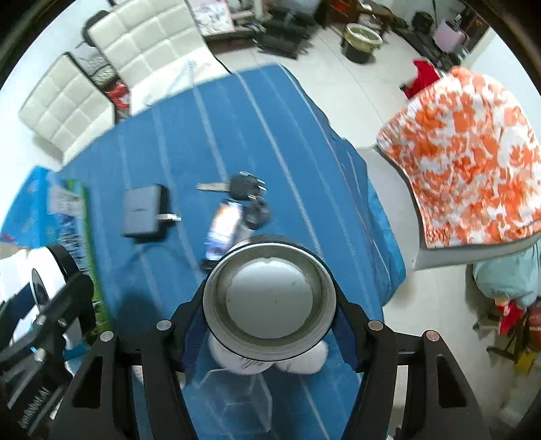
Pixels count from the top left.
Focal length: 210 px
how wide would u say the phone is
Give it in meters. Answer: approximately 0.029 m
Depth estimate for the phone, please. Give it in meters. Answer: approximately 0.217 m
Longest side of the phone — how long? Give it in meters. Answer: approximately 0.067 m
